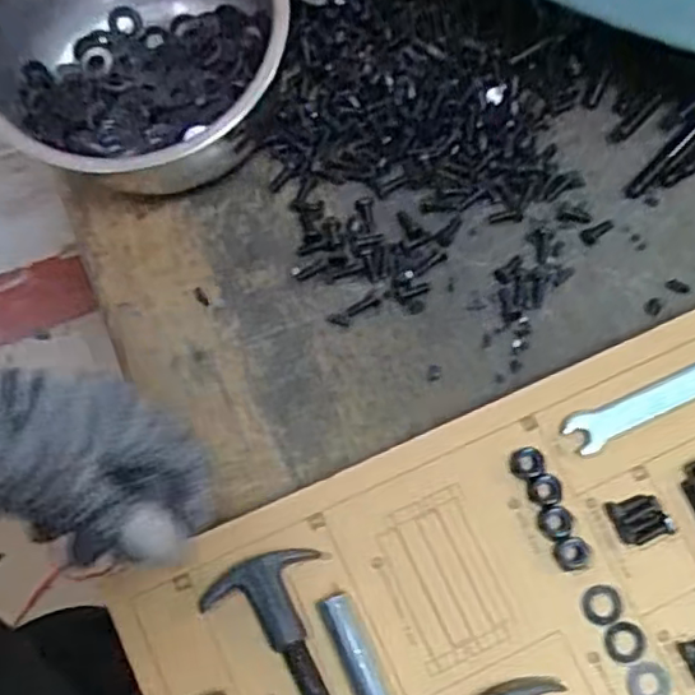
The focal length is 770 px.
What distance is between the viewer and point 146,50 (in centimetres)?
53.1

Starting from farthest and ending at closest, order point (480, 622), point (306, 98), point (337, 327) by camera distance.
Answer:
point (306, 98)
point (337, 327)
point (480, 622)

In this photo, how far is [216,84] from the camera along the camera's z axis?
0.508m

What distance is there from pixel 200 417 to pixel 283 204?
14.0 cm

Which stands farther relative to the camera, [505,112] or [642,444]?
[505,112]

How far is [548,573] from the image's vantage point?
1.140 ft

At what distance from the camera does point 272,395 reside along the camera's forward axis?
17.21 inches

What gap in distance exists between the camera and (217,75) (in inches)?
20.16

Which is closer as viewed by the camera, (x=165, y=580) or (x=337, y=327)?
(x=165, y=580)

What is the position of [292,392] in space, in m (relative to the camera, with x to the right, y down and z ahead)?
(-0.028, 0.027, 0.438)

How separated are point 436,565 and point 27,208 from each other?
0.902m

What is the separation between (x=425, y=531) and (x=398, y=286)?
0.154 metres

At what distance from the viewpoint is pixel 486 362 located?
1.416ft

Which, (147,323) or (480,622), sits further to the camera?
(147,323)

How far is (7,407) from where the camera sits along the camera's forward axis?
334 millimetres

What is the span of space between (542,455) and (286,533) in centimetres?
12.9

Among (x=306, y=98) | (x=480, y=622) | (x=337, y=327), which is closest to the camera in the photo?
(x=480, y=622)

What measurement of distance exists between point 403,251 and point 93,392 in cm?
19.6

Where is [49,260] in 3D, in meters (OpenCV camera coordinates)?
(-0.405, -0.107, 1.184)

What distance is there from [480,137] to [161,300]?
0.686ft

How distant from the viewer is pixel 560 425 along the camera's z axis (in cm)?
37.6

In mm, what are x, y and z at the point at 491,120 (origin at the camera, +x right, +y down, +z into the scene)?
(89, -132, 485)

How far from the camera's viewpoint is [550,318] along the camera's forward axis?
17.21 inches
